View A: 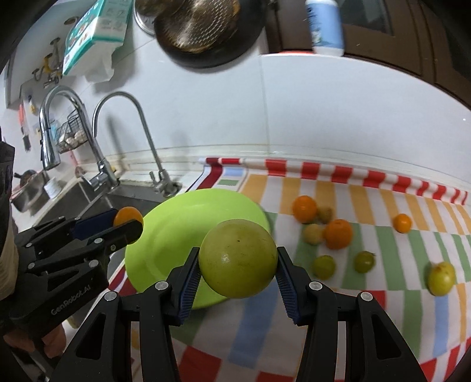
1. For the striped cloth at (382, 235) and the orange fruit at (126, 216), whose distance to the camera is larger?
The striped cloth
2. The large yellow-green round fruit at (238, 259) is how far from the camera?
9 centimetres
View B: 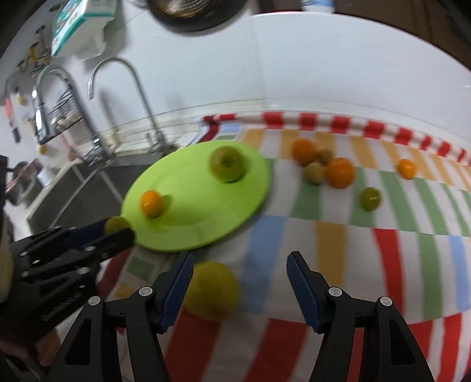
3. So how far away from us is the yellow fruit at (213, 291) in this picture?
12 centimetres
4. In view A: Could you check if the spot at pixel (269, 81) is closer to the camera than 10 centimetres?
No
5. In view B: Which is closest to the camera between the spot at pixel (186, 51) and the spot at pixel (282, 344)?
The spot at pixel (282, 344)
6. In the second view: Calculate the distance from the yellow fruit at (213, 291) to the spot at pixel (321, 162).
23 centimetres
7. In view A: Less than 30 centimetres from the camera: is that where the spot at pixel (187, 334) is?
Yes
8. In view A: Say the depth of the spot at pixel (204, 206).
32 centimetres
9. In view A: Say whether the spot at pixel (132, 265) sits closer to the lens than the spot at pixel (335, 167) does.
Yes
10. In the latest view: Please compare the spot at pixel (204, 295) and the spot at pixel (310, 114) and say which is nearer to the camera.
The spot at pixel (204, 295)
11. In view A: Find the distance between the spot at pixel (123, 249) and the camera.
29 centimetres
